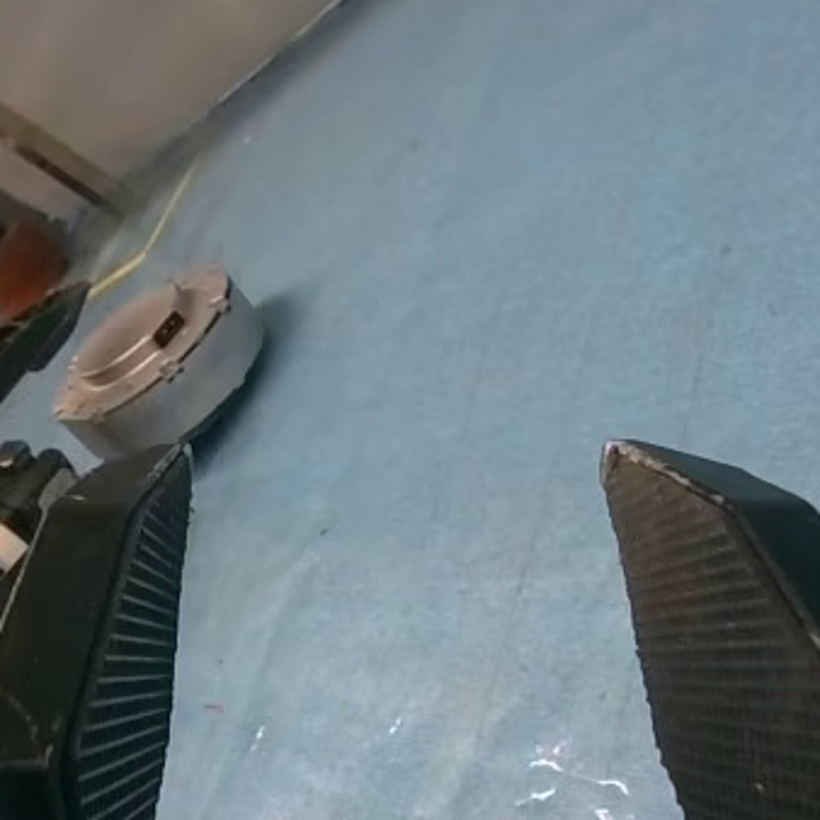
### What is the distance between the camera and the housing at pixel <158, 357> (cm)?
The camera is 42 centimeters from the housing at pixel <158, 357>.

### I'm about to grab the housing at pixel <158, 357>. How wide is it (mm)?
Something like 100 millimeters.

